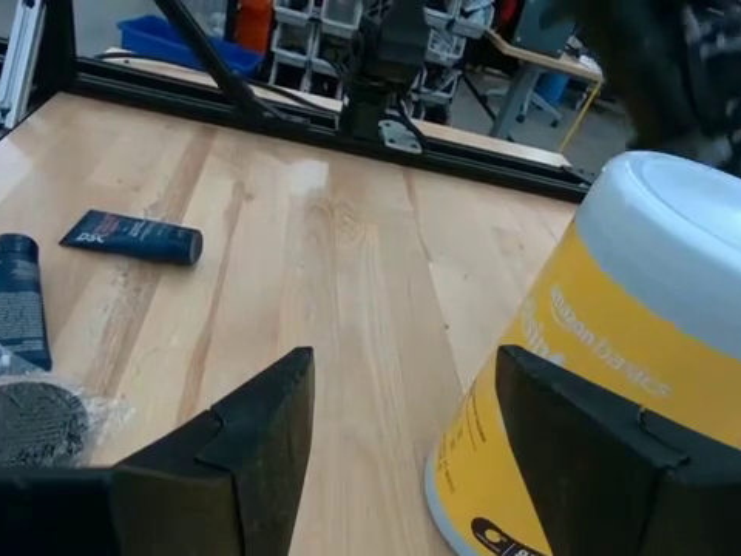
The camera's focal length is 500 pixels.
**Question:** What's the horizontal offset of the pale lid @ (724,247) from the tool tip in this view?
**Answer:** 10.4cm right, roughly.

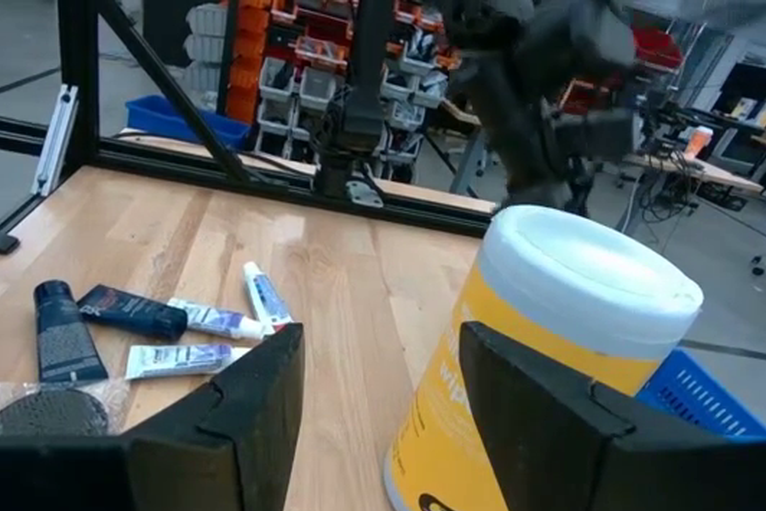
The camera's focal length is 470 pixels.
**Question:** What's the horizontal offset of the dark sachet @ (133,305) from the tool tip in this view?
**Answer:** 19.0cm left, roughly.

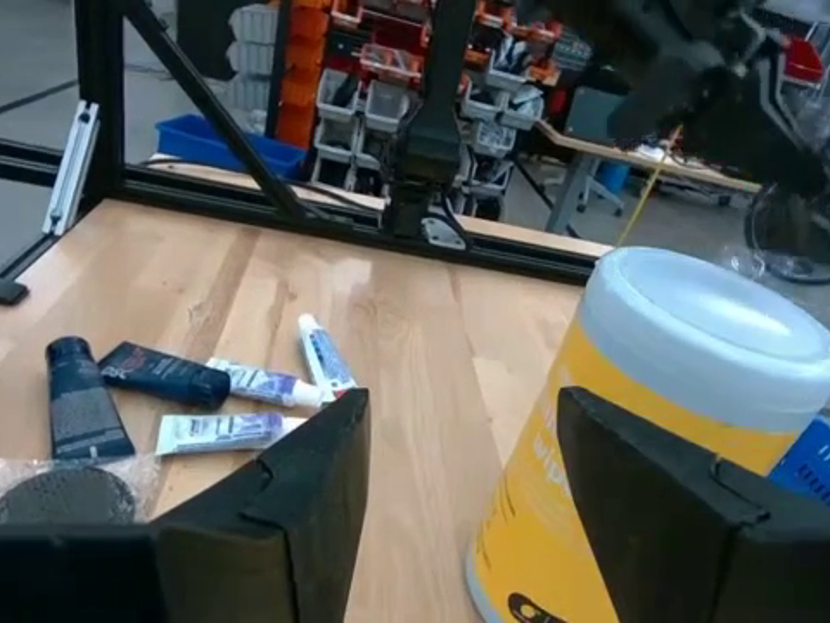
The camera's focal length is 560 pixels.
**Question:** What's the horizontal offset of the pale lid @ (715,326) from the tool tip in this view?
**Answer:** 10.8cm right, roughly.

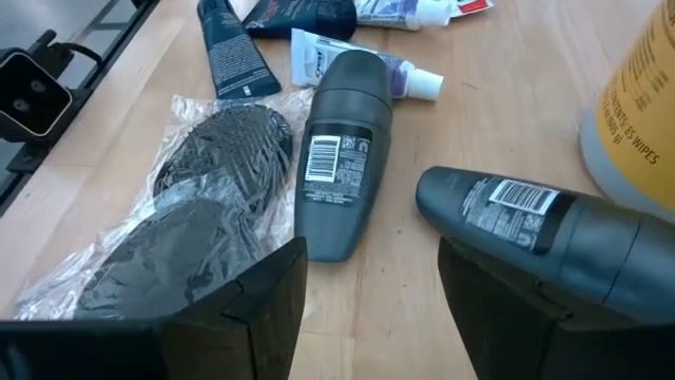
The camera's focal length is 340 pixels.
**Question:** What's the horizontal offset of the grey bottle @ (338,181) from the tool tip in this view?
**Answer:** 1.1cm left, roughly.

